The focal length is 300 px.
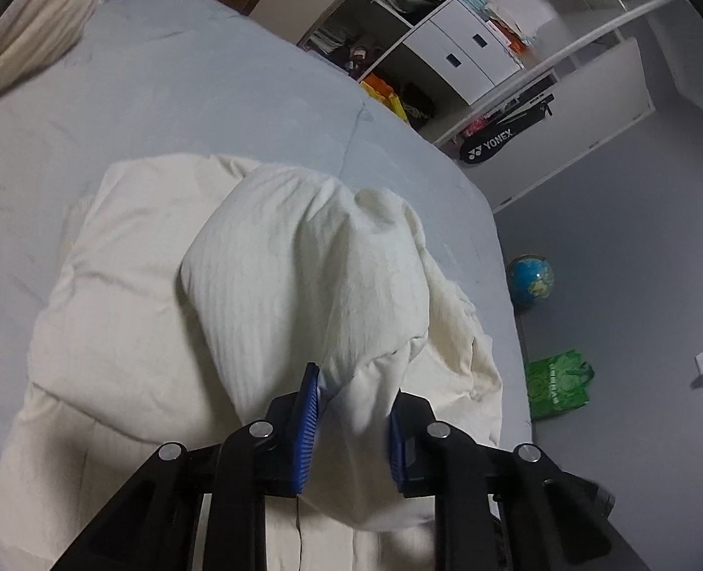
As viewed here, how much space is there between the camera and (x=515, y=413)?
54.1 centimetres

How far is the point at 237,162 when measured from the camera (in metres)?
0.293

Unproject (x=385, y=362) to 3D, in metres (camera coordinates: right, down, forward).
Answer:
(0.013, 0.029, 0.108)

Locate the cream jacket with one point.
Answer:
(301,282)

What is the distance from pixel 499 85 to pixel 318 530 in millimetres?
1764

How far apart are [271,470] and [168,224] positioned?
234 millimetres

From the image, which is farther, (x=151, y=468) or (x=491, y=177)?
(x=491, y=177)

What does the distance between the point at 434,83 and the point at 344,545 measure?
216.1 centimetres

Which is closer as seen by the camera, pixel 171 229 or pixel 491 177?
pixel 171 229

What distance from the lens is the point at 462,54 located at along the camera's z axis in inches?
42.81

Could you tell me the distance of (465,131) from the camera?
5.615 feet

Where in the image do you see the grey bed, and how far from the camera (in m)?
[179, 87], 0.349 m

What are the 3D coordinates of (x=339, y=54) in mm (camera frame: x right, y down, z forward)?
(-67, -1335, 1353)

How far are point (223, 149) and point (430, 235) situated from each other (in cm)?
43.8

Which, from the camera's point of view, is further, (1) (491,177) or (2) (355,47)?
(1) (491,177)

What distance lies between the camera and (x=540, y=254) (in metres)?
1.849

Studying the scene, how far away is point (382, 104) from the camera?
84.1 centimetres

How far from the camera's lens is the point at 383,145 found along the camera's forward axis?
695 millimetres

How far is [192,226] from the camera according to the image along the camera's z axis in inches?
9.29

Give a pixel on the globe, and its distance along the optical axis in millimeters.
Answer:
(530, 280), 1454 millimeters
